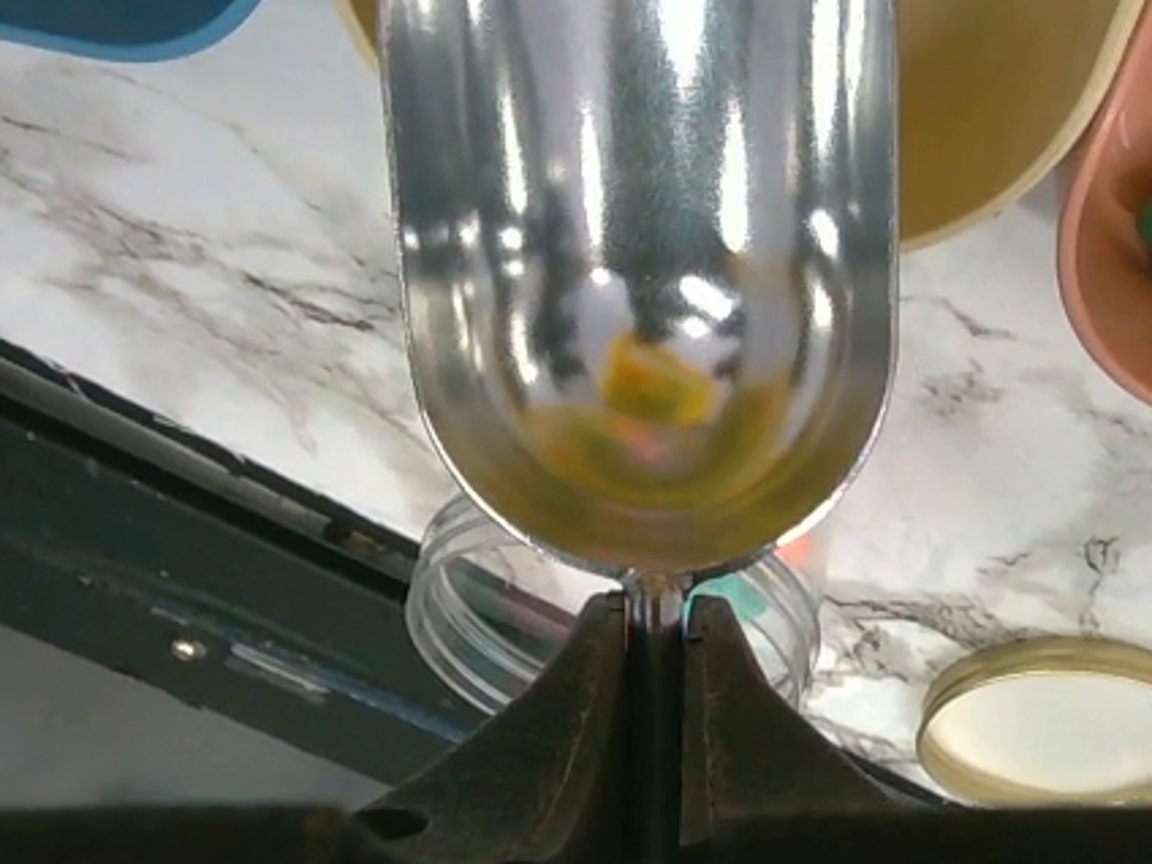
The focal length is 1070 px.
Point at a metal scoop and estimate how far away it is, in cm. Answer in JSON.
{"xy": [637, 9], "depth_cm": 11.0}
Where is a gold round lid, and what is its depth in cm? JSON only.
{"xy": [1047, 721], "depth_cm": 30.8}
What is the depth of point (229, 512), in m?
0.32
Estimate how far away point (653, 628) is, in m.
0.12
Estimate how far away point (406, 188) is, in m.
0.12
